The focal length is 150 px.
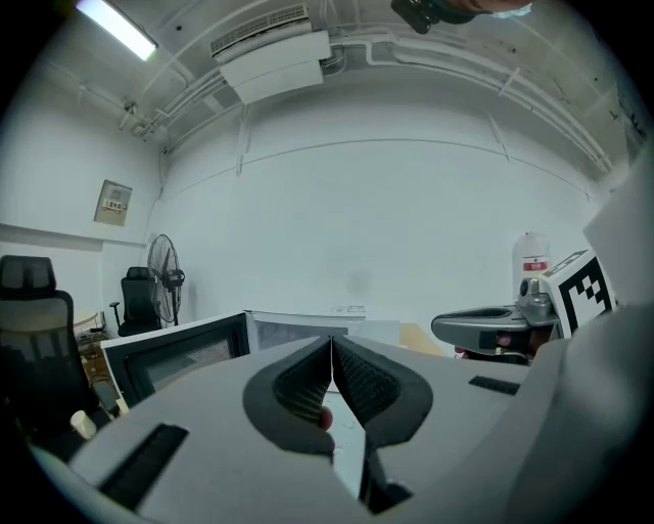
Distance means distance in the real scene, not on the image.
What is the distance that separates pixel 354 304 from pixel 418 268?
48.6cm

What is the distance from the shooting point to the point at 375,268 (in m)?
0.98

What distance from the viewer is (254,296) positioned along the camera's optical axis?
111.1 cm

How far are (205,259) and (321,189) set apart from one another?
1.21 meters

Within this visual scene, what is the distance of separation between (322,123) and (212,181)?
122.3 centimetres

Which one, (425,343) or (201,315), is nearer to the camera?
(425,343)

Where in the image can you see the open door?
(175, 353)

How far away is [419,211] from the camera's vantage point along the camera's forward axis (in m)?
0.94

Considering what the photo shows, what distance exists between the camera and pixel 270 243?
1.10 m

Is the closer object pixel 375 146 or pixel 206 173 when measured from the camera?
pixel 375 146

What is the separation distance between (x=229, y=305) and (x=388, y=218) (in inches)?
55.91

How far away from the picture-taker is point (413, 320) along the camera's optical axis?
2.987ft

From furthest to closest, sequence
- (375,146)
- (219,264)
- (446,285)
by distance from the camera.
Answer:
(219,264) → (375,146) → (446,285)

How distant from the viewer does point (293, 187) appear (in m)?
1.10

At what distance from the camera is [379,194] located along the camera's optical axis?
39.19 inches

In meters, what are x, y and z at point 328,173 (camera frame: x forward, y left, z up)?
(1.065, -0.002, 0.662)

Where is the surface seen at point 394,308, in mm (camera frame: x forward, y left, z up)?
(939, -436, -306)

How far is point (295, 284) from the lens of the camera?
3.475ft
